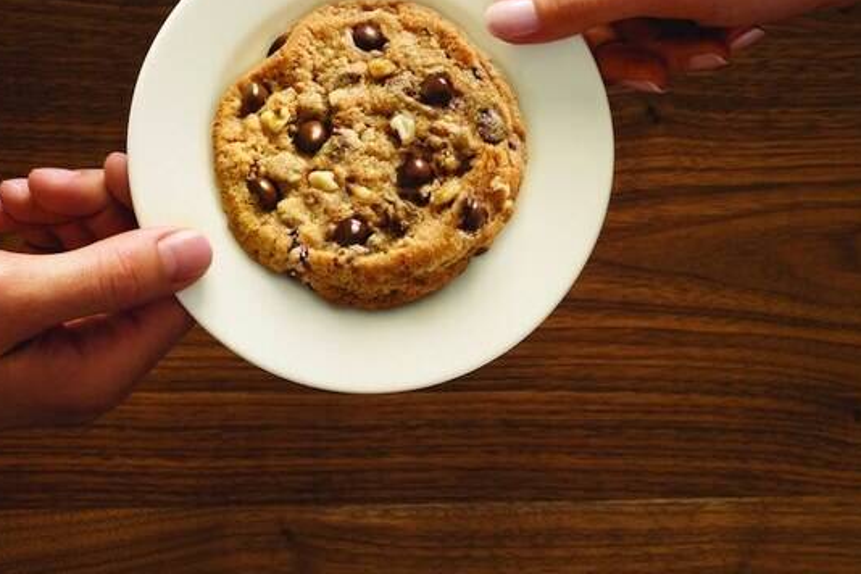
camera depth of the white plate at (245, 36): 59 cm
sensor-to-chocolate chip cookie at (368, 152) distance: 59 cm
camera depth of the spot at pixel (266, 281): 58 cm
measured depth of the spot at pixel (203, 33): 58 cm
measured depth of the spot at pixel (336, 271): 58 cm
